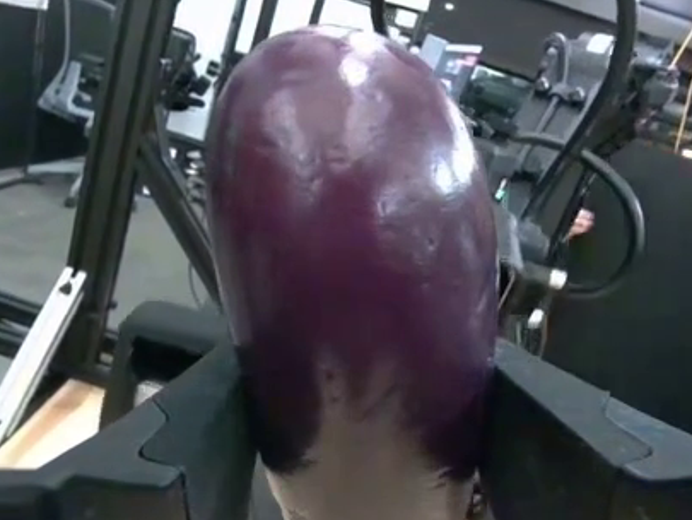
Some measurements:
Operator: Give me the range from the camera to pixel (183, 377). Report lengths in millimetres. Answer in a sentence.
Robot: Looking through the camera, pixel (183, 377) is about 81 millimetres away.
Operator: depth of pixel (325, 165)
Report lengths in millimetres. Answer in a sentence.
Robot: The range from the camera to pixel (325, 165) is 66 millimetres.
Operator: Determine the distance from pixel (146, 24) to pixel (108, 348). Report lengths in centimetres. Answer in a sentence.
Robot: Between pixel (146, 24) and pixel (108, 348), the distance is 29.9 centimetres.
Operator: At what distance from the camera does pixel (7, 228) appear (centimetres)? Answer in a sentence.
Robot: Along the camera's viewing axis, pixel (7, 228) is 264.3 centimetres out.
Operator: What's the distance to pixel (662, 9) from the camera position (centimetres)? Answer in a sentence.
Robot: Seen from the camera, pixel (662, 9) lies at a depth of 411.0 centimetres.
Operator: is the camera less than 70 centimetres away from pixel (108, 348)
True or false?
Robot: true
